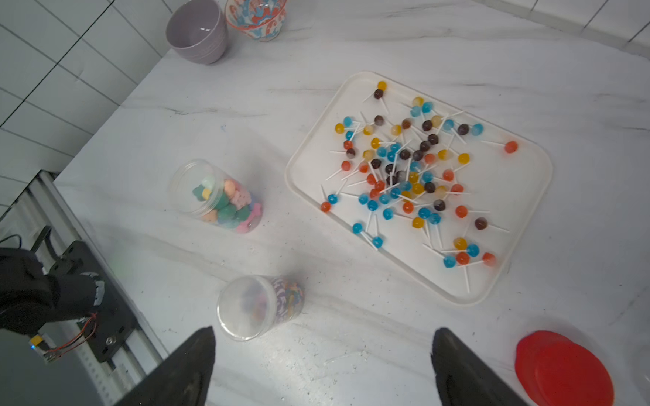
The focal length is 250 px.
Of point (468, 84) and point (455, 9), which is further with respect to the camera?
point (455, 9)

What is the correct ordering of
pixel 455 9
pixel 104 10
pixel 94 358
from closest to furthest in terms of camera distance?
pixel 94 358, pixel 455 9, pixel 104 10

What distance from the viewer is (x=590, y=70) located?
0.344 meters

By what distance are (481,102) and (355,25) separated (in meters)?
0.251

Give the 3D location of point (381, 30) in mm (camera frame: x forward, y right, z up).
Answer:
(433, 98, 282)

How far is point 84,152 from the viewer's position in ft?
1.628

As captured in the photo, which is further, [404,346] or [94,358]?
[94,358]

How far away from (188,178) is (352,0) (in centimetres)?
42.8

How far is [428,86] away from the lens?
385mm

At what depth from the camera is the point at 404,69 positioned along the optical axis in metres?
0.402

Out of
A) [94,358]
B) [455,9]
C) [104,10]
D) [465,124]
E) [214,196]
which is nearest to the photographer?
[214,196]

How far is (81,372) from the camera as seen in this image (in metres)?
0.369

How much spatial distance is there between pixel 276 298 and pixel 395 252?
16.8cm

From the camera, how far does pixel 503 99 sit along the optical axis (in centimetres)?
35.7

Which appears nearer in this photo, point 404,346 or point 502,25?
point 404,346

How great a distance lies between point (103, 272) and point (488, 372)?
1.747ft

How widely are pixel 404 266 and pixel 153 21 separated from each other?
26.45 inches

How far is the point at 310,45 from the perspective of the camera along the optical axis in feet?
1.492

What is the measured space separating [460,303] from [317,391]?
7.95 inches

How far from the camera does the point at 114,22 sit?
18.64 inches

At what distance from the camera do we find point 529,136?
336mm

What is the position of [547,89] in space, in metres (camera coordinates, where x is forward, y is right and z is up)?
(0.349, 0.312, 0.149)

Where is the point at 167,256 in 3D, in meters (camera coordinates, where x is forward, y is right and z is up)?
(0.397, -0.253, -0.080)
